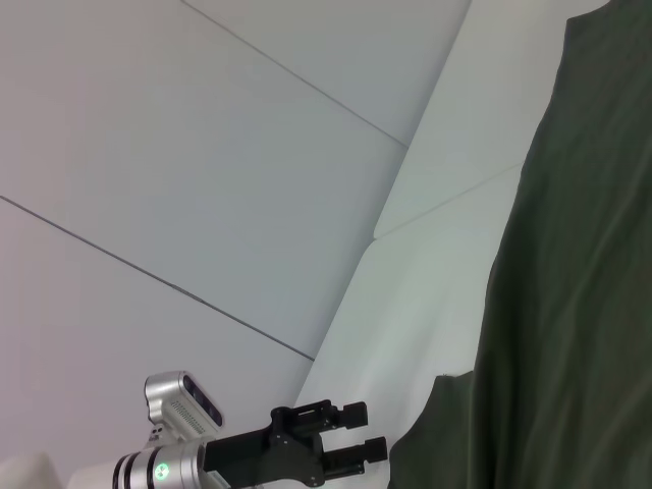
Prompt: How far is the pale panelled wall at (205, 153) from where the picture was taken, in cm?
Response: Roughly 91.6cm from the viewpoint.

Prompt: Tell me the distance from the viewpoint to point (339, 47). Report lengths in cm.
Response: Looks like 103.3cm.

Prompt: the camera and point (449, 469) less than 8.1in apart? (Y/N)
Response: N

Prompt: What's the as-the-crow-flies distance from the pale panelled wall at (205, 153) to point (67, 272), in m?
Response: roughly 0.255m

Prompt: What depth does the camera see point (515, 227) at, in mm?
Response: Approximately 535mm.

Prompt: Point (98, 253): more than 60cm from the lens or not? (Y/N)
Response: Y

